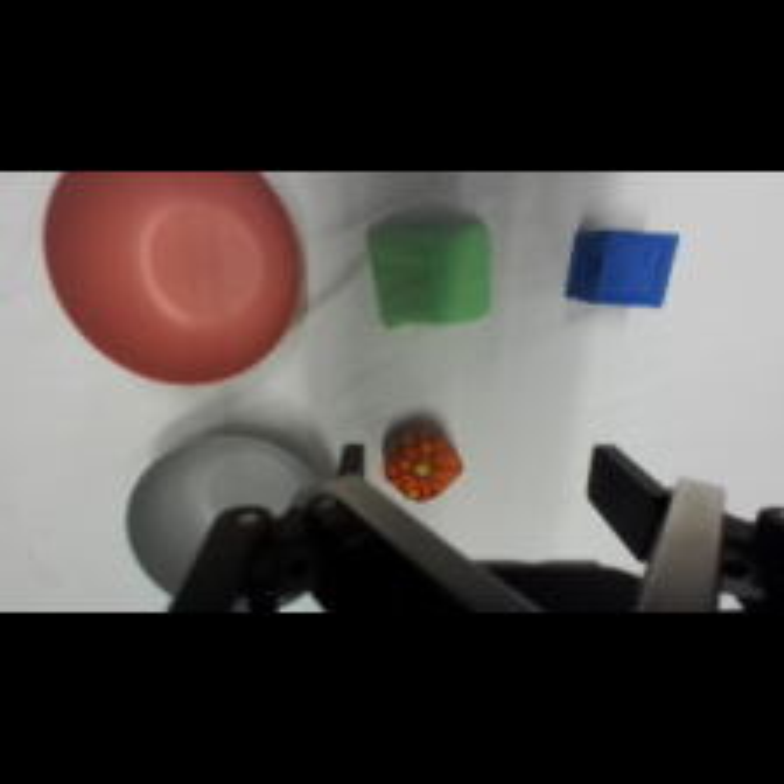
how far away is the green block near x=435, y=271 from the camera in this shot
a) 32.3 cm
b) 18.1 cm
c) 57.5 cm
a)

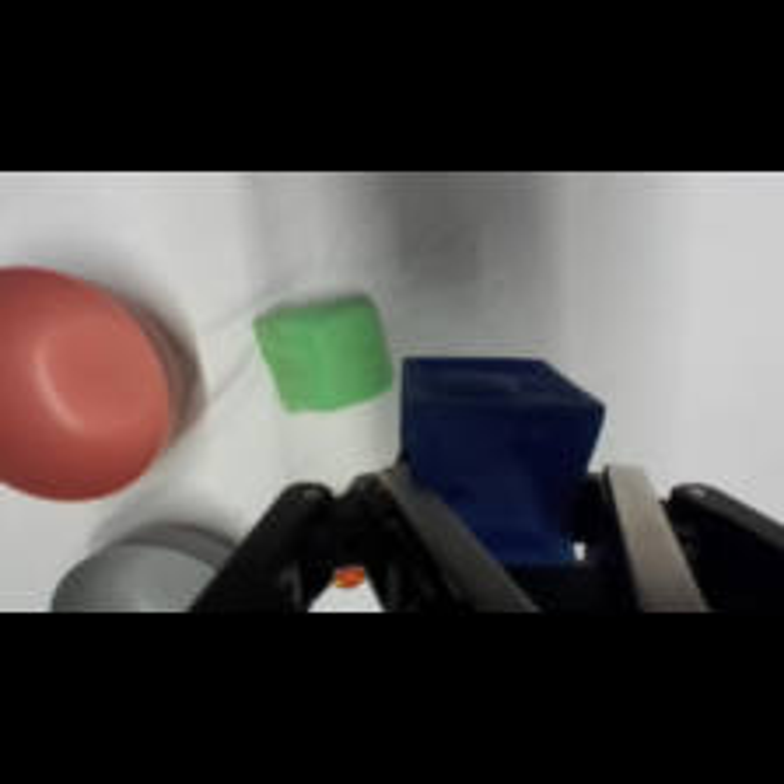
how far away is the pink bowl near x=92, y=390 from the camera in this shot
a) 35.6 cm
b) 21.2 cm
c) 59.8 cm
a)

